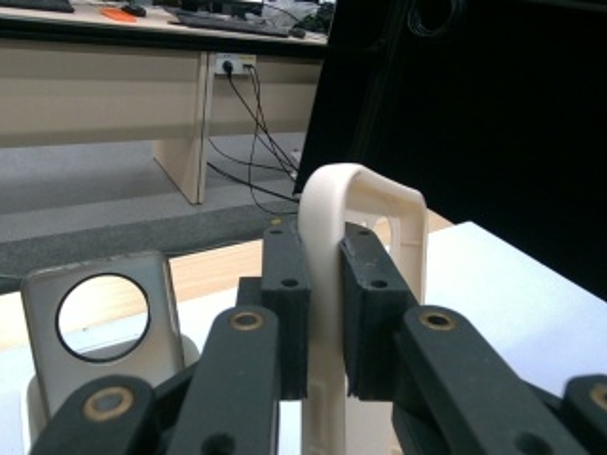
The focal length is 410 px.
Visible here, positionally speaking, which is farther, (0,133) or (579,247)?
(0,133)

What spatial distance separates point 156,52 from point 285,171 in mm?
991

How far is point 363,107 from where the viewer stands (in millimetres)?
1510

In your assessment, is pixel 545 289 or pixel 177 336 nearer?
pixel 177 336

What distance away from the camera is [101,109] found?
1444 millimetres

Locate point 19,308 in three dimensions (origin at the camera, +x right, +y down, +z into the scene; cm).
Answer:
(-28.6, 8.1, 39.8)

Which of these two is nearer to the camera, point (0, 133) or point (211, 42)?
point (211, 42)

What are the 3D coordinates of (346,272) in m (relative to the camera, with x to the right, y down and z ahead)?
(0.009, 0.010, 0.091)

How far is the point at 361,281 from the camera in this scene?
0.080 m

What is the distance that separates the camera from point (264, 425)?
0.049 meters

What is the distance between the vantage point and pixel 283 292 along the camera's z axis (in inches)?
3.07

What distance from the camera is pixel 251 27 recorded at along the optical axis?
159.9 cm

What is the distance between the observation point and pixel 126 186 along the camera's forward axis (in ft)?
6.273

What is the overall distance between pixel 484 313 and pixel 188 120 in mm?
1433

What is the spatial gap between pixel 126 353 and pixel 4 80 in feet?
4.650

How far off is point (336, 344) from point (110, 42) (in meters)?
1.186

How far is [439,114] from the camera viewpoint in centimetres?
132.8
